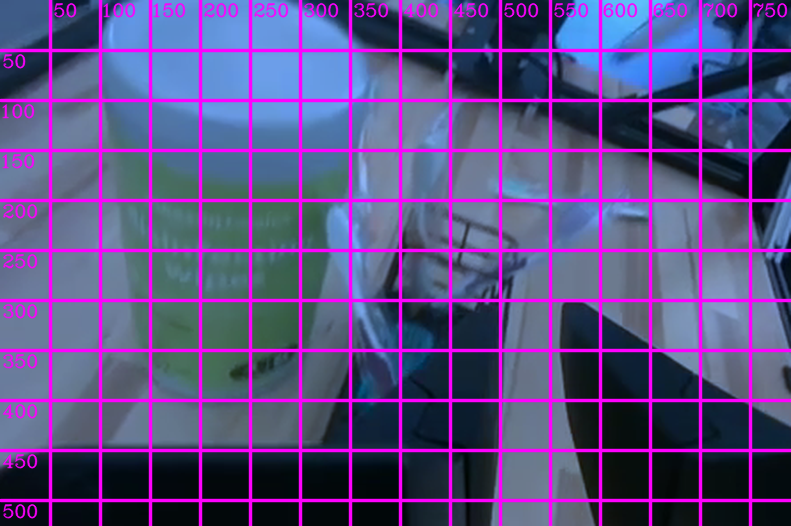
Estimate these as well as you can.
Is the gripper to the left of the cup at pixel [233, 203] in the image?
No
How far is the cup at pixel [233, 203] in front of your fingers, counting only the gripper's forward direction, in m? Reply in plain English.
The cup at pixel [233, 203] is 0.126m ahead.
